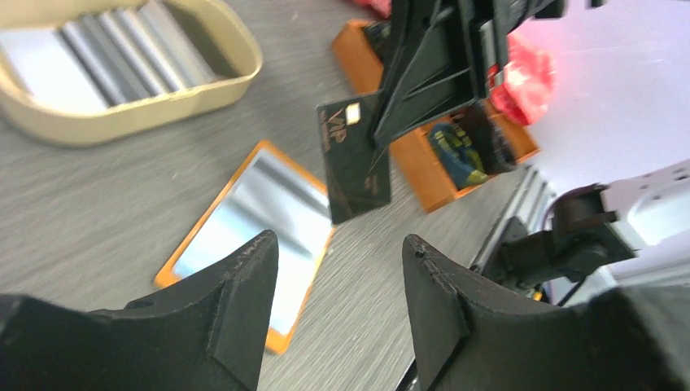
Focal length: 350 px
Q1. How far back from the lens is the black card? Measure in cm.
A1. 24 cm

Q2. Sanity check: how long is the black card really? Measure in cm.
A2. 8 cm

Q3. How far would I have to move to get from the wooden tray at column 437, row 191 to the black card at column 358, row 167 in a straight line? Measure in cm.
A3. 20 cm

